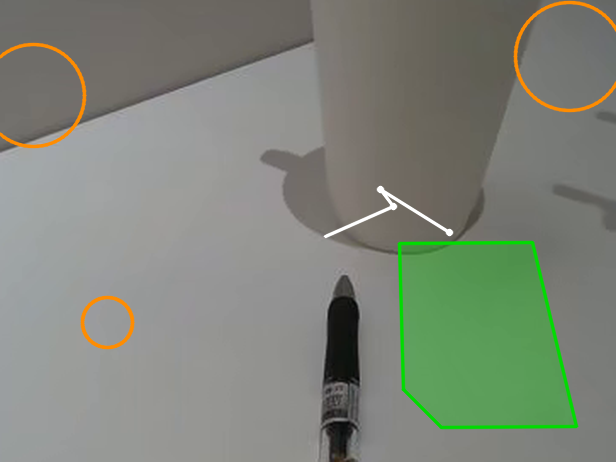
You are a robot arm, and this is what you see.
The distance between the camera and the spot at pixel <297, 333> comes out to 10 inches.
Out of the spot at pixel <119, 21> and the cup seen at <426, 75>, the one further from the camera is the spot at pixel <119, 21>.
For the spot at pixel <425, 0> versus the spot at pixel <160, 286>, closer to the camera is the spot at pixel <425, 0>.
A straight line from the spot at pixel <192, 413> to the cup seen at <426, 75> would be 5 inches long.
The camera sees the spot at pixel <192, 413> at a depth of 9 inches.
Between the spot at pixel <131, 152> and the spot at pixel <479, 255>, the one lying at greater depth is the spot at pixel <131, 152>.
